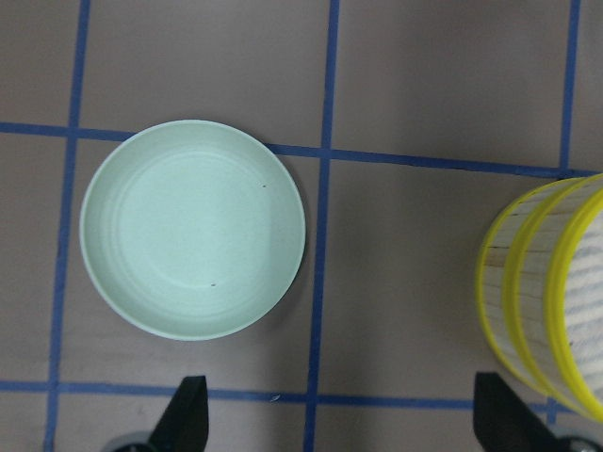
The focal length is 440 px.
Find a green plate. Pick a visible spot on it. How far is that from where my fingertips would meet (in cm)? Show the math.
Where the fingertips would meet: pixel (337, 383), depth ~ 16.0 cm
Green plate: pixel (193, 223), depth ~ 41.6 cm
Forward = object depth - fingertip depth = 41.6 - 16.0 = 25.6 cm
Right of the fingertips ~ -11.9 cm
Down from the fingertips ~ -6.0 cm
Distance = sqrt(forward**2 + right**2 + down**2) = sqrt(25.6**2 + (-11.9)**2 + (-6.0)**2) = 28.9 cm
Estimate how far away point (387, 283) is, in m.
0.430
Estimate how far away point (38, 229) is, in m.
0.409
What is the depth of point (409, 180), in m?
0.435
